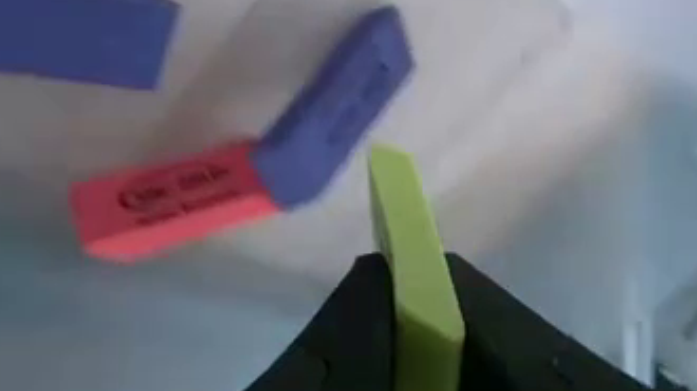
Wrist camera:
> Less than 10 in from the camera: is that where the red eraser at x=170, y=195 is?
Yes
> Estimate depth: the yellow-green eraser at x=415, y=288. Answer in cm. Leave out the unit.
9.0
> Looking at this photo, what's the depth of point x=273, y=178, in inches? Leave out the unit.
5.8
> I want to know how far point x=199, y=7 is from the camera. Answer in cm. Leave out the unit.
13.3
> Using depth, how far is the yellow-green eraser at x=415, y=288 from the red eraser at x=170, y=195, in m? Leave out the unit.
0.074
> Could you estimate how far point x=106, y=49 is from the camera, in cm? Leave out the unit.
12.4
